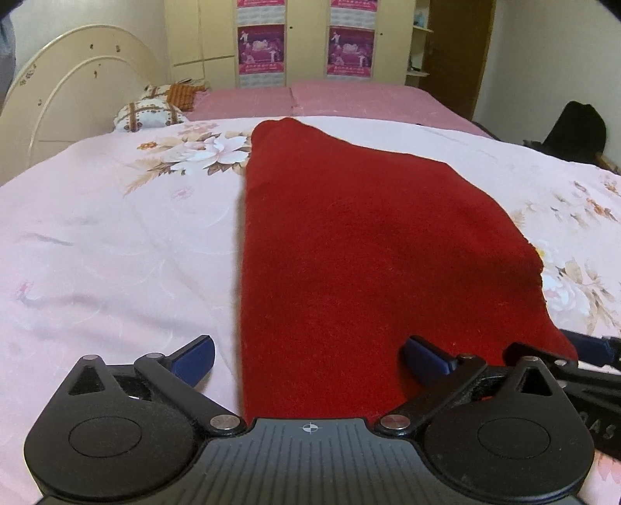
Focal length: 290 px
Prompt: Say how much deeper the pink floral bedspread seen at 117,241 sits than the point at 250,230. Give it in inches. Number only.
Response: 1.6

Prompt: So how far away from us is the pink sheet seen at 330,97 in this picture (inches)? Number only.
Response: 52.3

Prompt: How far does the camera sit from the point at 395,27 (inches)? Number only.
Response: 69.7

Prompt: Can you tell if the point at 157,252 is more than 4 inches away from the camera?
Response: yes

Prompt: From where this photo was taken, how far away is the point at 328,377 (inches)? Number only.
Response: 4.8

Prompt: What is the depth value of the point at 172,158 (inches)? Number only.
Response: 13.0

